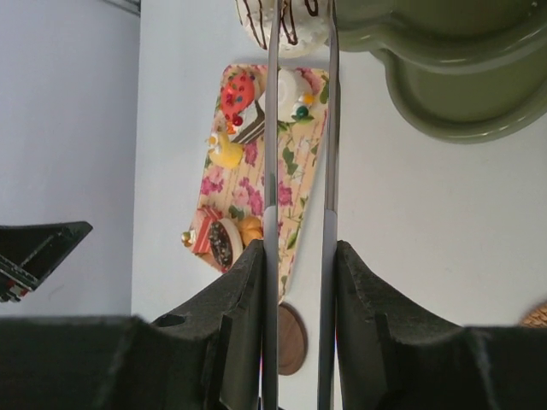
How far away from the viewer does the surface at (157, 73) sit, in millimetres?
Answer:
721 mm, roughly.
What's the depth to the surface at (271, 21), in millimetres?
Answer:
The surface at (271, 21) sits about 208 mm away.
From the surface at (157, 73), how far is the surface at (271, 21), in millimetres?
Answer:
They're about 576 mm apart.
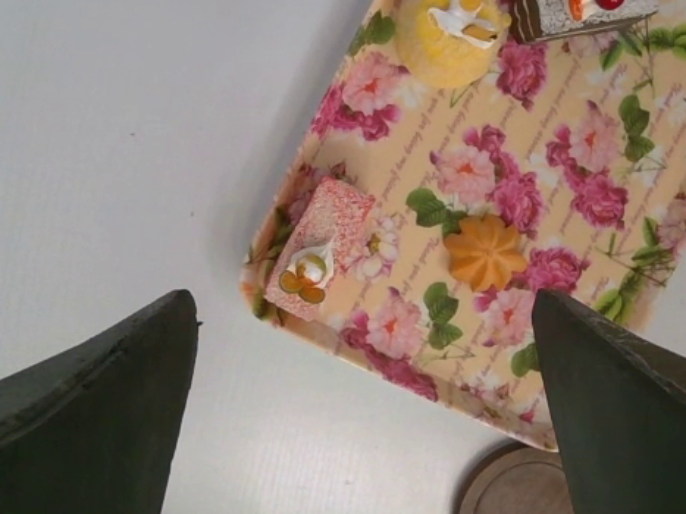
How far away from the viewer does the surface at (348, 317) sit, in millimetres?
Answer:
335 mm, roughly.
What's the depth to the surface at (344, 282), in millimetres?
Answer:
The surface at (344, 282) sits about 332 mm away.
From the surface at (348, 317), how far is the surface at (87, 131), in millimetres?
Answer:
They're about 160 mm apart.
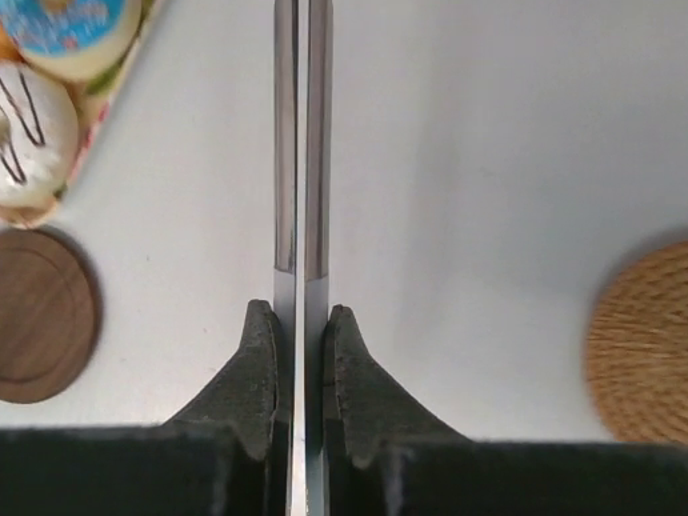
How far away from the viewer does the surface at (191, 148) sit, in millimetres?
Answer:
280 mm, roughly.
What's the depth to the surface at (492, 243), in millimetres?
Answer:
The surface at (492, 243) sits about 258 mm away.
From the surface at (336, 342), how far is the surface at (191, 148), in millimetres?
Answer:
They're about 196 mm apart.
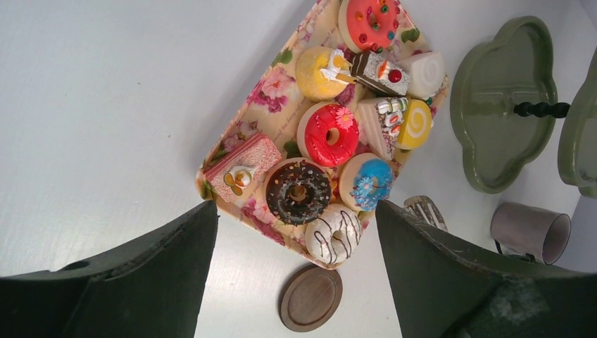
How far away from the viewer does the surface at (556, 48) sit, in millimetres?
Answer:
544 mm, roughly.
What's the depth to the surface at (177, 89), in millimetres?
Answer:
The surface at (177, 89) sits about 261 mm away.
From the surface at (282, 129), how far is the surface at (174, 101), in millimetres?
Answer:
They're about 106 mm apart.
